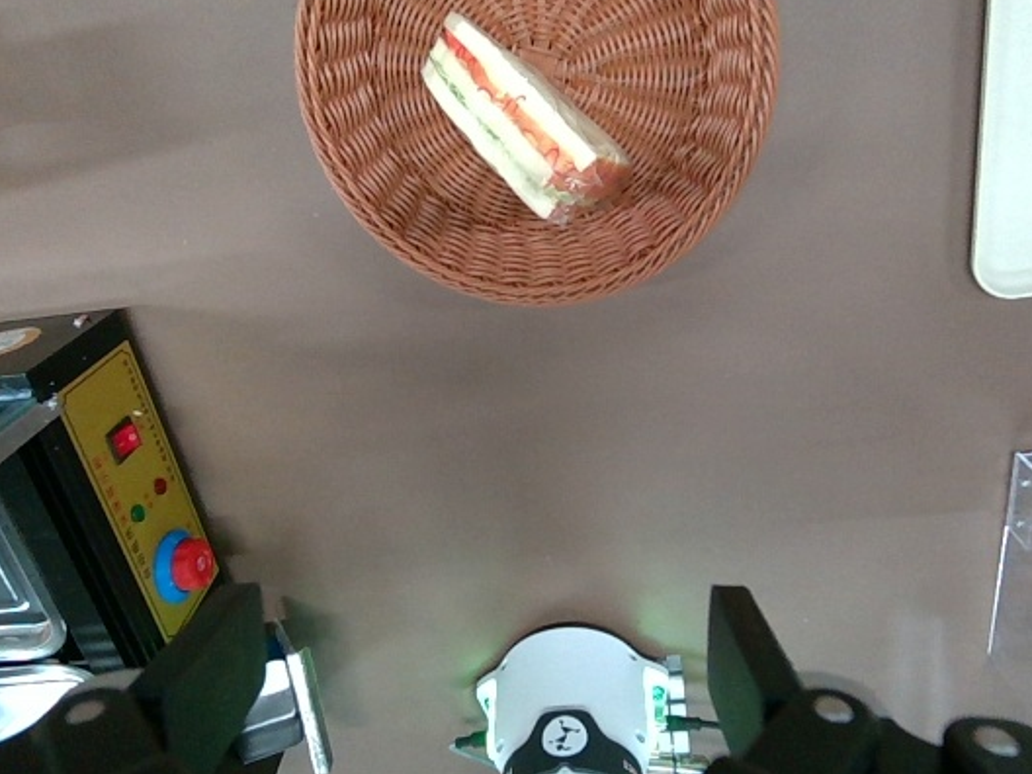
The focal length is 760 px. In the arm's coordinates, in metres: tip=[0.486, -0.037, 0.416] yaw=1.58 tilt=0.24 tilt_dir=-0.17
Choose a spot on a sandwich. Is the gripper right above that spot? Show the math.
Sandwich: at (518, 114)
Where the gripper would land: (552, 200)
Offset right in the image ≈ -0.015 m
Offset up in the image ≈ 0.069 m
Image right, in the arm's axes = (cos(yaw), sin(yaw)) = (cos(1.58), sin(1.58)) = (-0.009, 1.000)
Image up, in the arm's axes = (-sin(yaw), cos(yaw)) = (-1.000, -0.009)
Move = offset right * image right + offset up * image up = -0.015 * (-0.009, 1.000) + 0.069 * (-1.000, -0.009) = (-0.069, -0.016) m
Goal = tip + move = (0.486, -0.037) + (-0.069, -0.016) = (0.417, -0.053) m
Length of the move = sqrt((-0.069)^2 + (-0.016)^2) = 0.071 m
Lined up (within 0.02 m)? 0.071 >= 0.02, so no
